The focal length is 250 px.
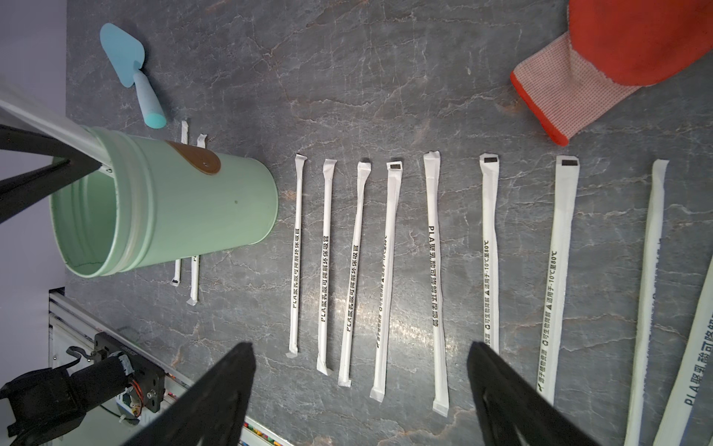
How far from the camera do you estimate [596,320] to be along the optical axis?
7.69 inches

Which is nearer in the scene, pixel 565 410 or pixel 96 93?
pixel 565 410

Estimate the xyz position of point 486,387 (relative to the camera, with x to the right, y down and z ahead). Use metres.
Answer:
(0.042, 0.052, 0.082)

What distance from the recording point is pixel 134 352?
442 millimetres

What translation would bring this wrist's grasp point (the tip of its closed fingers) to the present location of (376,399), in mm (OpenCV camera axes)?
(19, 133, 174)

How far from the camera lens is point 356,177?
0.267 metres

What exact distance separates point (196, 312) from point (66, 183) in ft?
0.862

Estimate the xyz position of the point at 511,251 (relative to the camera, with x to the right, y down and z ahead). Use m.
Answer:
(0.132, 0.028, 0.215)

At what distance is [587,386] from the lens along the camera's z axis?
0.654 feet

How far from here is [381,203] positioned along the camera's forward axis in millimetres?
258

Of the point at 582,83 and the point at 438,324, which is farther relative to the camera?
the point at 438,324

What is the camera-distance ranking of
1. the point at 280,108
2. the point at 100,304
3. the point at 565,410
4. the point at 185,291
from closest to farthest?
1. the point at 565,410
2. the point at 280,108
3. the point at 185,291
4. the point at 100,304

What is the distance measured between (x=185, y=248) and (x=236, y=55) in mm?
241

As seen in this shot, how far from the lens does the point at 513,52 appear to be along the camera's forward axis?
0.208 meters

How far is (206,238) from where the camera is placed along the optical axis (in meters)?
0.238

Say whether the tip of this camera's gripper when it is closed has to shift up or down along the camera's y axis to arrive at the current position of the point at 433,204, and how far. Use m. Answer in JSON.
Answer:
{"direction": "up", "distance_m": 0.061}

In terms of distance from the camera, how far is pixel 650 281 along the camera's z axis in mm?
180

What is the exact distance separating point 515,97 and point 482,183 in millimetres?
70

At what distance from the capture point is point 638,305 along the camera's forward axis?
18.5 cm

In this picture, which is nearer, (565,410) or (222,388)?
(222,388)

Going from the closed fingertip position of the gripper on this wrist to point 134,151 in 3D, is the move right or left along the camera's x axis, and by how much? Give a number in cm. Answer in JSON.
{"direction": "left", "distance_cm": 16.3}

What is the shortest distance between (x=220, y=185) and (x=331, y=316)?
6.85 inches

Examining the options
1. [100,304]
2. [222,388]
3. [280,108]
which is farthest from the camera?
[100,304]

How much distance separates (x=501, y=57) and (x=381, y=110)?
0.360 ft

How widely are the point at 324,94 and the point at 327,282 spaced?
0.196m

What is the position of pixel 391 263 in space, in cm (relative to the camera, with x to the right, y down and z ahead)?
(3.4, 4.4, 25.5)

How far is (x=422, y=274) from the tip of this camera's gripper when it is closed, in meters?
0.162
